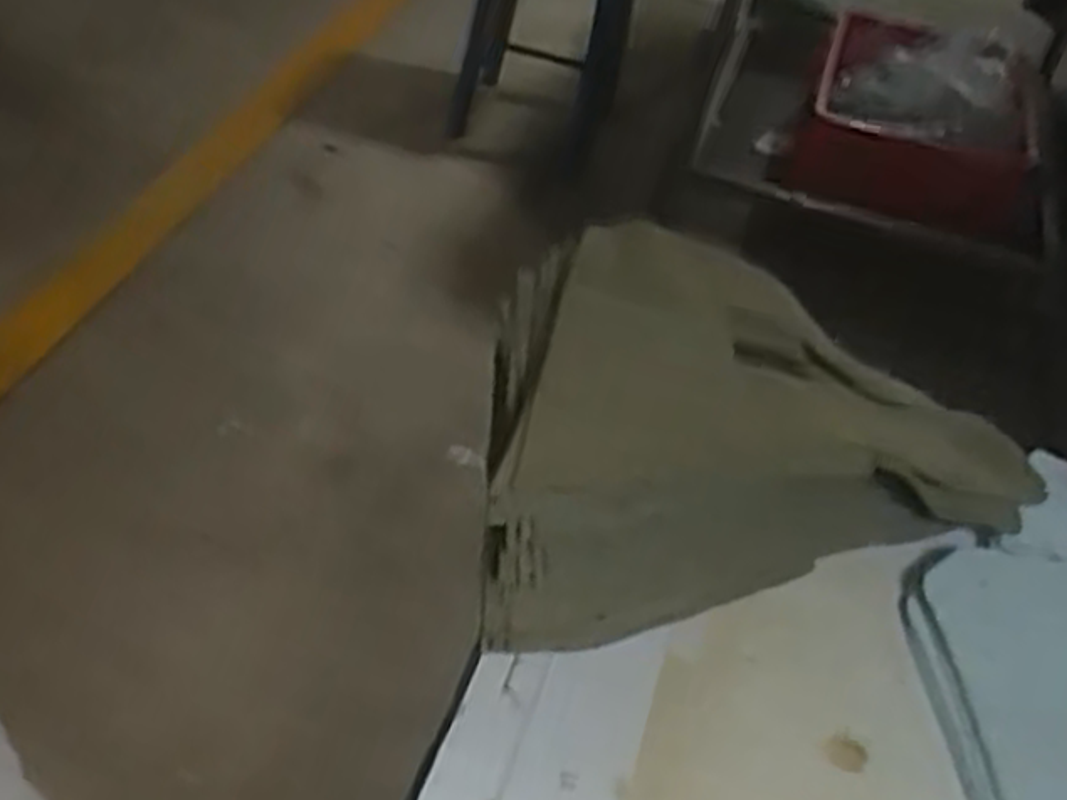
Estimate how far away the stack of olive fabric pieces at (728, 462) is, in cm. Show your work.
Opposite edges: (487, 490), (1044, 490)
Physical size ≈ 19.3 cm
Size in the image = 1044 - 487 = 557 px
Focal length ≈ 1190 px
Depth = focal length * physical size / size in the image = 1190 * 19.3 / 557 = 41.2 cm
